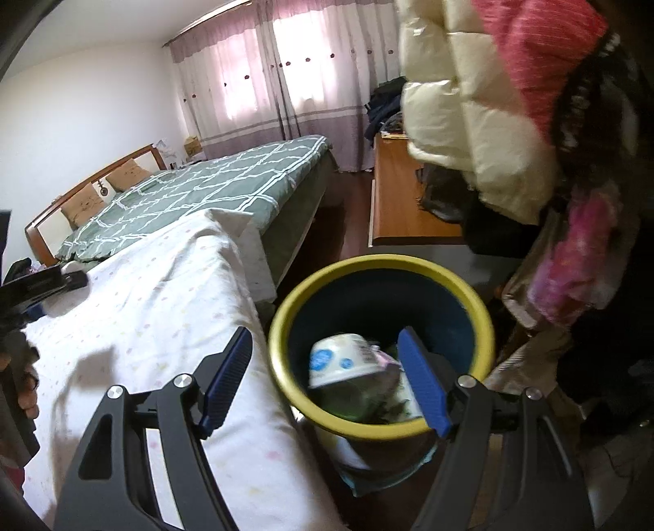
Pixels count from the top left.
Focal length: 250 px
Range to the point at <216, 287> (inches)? Around 10 in.
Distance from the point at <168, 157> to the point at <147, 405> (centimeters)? Around 353 cm.
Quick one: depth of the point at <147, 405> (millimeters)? Around 60 mm.
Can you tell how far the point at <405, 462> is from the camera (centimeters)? Around 32 cm.
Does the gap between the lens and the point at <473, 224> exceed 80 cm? Nope.
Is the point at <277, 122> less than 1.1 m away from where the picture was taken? Nope.
